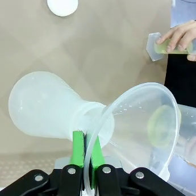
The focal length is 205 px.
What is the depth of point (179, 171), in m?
2.156
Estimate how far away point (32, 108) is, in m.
0.328
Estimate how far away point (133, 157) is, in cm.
17.1
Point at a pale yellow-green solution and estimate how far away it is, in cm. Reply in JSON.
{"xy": [158, 125], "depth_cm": 16.4}
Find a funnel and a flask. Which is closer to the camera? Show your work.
Funnel: pixel (142, 119), depth ≈ 16.7 cm
Flask: pixel (44, 111), depth ≈ 33.5 cm
Comparison: 16.7 < 33.5
Closer to the camera: funnel
